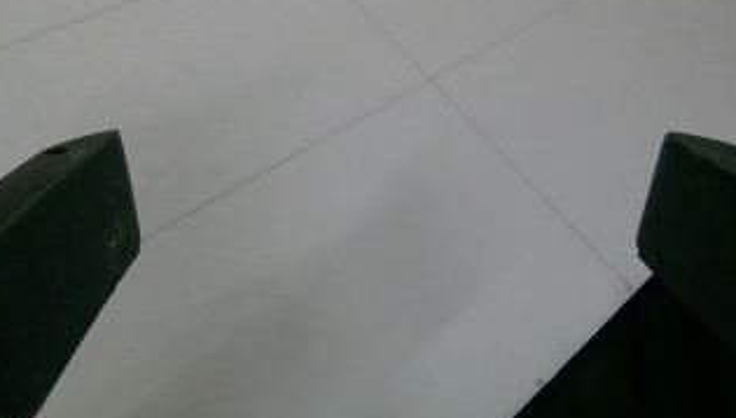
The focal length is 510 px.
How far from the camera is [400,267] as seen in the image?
167 mm

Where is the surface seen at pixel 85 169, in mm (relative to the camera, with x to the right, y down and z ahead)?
(-42, -6, 73)

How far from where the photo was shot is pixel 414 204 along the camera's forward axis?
0.178 m

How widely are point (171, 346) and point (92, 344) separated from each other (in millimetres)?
21

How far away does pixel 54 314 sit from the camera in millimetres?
67

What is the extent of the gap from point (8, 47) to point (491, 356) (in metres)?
0.197

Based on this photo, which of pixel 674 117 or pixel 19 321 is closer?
pixel 19 321

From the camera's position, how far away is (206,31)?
19.5 centimetres

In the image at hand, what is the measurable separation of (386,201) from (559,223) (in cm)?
6.4

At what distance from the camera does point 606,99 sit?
0.717ft

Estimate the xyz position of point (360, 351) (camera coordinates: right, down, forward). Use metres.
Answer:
(-0.002, 0.042, 0.152)

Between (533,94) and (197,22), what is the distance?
140mm

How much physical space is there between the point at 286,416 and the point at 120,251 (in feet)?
0.255

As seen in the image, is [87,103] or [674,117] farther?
[674,117]

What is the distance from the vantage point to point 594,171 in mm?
200

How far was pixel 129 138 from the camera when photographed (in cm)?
16.9

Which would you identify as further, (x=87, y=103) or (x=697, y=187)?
(x=87, y=103)

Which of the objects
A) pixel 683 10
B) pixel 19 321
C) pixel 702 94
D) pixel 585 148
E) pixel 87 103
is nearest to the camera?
pixel 19 321

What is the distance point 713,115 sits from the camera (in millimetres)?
226

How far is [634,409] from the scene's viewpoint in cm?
16.1

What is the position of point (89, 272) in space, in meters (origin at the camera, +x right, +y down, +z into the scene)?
(-0.041, 0.009, 0.074)

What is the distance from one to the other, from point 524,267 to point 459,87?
78 millimetres

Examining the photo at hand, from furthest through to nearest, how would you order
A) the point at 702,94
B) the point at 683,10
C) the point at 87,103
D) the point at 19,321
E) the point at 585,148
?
the point at 683,10
the point at 702,94
the point at 585,148
the point at 87,103
the point at 19,321
